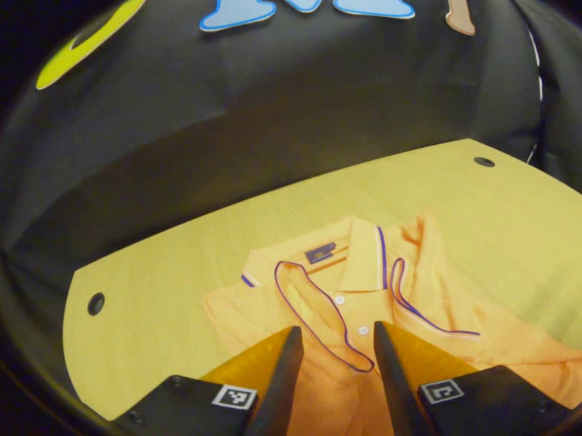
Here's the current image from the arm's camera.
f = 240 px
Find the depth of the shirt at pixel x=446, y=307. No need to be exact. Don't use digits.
Seventeen centimetres.
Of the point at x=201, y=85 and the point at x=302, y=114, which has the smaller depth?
The point at x=201, y=85.
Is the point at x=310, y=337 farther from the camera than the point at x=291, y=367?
Yes.
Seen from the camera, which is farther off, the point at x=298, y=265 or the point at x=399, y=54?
The point at x=399, y=54.
